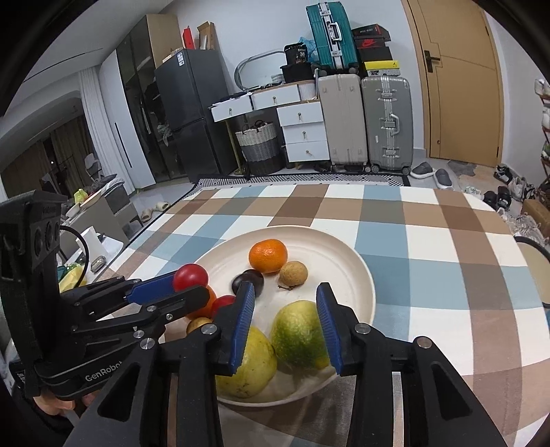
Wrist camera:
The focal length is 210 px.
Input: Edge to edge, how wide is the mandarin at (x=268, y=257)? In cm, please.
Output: 5
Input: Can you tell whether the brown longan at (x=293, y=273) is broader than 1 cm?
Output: Yes
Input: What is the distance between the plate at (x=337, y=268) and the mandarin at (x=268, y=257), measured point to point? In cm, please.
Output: 8
